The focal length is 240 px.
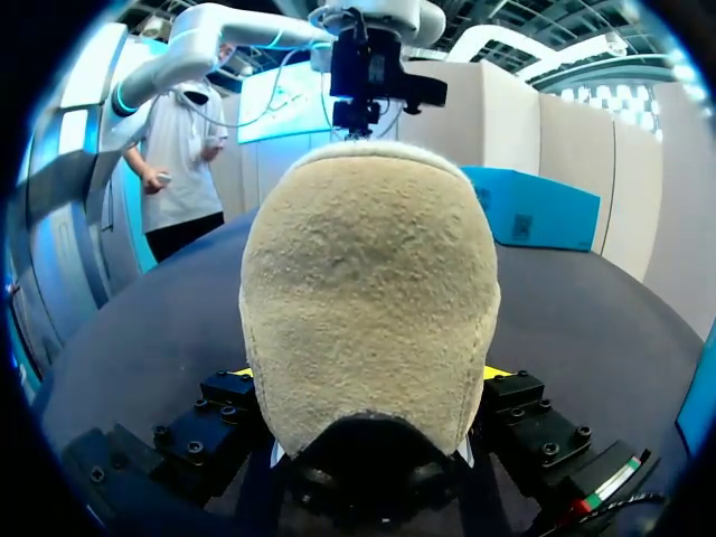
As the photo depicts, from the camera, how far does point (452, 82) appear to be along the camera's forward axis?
1.272 m

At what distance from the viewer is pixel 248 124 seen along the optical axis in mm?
1470

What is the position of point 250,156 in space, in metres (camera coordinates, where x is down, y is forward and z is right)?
(-1.024, 1.639, -1.058)

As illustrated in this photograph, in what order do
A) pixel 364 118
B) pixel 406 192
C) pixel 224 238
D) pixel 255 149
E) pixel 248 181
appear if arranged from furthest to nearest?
pixel 248 181, pixel 255 149, pixel 224 238, pixel 364 118, pixel 406 192

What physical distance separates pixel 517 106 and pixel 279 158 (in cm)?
203.9

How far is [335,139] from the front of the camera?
1558 mm

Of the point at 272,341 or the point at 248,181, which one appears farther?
the point at 248,181

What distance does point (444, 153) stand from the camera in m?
1.561

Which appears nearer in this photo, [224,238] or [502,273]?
[502,273]

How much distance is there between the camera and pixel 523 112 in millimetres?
1337

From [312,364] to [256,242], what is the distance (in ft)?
0.116

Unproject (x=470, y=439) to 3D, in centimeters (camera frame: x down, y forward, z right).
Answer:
(6.5, 7.1, 3.8)

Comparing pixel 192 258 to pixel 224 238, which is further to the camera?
pixel 224 238

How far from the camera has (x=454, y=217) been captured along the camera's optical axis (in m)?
0.055

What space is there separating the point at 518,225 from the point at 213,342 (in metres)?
0.475

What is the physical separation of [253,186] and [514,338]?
2127mm

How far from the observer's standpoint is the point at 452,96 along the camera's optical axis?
1.332 metres

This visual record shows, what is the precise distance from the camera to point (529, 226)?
0.370 m

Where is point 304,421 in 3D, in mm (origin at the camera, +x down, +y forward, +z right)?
(41, 55, -19)

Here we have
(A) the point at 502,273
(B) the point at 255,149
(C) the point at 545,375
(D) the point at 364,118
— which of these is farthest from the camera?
(B) the point at 255,149

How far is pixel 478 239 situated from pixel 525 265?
0.319 metres

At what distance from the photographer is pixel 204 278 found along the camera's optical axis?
256mm

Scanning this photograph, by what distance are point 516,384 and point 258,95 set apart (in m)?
2.209
